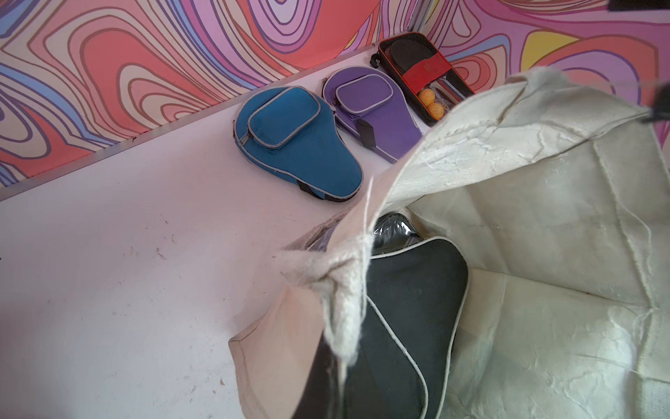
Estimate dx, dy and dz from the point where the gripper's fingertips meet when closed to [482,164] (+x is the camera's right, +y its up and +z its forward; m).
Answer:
(0.111, 0.080, 0.083)

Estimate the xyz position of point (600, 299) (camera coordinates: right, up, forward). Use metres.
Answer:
(0.245, -0.081, 0.216)

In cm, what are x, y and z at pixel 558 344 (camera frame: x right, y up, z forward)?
(21.7, -12.6, 22.7)

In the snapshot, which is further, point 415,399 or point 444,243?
point 444,243

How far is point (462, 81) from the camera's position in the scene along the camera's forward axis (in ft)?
2.015

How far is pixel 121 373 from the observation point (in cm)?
30.2

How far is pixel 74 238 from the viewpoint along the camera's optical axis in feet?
1.163

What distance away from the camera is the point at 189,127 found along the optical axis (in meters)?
0.463

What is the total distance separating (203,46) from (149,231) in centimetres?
32.0

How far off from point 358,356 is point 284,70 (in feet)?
2.042

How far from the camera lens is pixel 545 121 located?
15.2 cm

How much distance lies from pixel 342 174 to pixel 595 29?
23.16 inches

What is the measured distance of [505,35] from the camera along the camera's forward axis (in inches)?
23.46

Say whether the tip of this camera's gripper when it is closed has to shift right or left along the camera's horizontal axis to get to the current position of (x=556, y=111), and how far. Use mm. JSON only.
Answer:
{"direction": "right", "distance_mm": 137}

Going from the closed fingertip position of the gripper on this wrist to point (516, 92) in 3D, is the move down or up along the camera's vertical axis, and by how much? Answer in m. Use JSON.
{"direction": "up", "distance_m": 0.110}

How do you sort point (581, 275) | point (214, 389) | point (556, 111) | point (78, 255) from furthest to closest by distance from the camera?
point (78, 255)
point (214, 389)
point (581, 275)
point (556, 111)

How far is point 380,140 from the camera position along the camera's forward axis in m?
0.509

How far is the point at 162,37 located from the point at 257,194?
27.8cm

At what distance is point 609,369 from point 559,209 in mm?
133

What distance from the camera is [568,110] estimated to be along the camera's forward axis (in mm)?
145

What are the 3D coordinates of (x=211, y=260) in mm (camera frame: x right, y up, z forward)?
(-199, -81, 374)

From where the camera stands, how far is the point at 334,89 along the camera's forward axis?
54.6cm

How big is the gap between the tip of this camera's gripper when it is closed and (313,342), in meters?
0.012

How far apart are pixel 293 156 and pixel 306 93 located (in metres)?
0.138

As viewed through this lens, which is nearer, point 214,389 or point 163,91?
point 214,389

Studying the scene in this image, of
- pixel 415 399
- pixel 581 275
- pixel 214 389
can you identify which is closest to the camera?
pixel 581 275

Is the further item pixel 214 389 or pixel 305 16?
pixel 305 16
